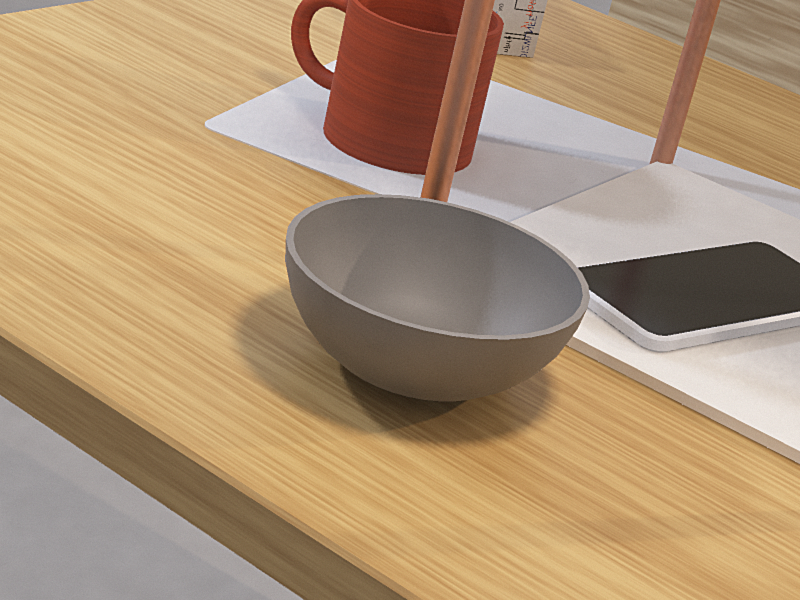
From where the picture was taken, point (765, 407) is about 29.6 inches away.
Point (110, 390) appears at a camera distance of 26.4 inches.
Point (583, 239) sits 34.4 inches from the camera.
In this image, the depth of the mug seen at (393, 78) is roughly 35.2 inches.
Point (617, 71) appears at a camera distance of 45.0 inches.
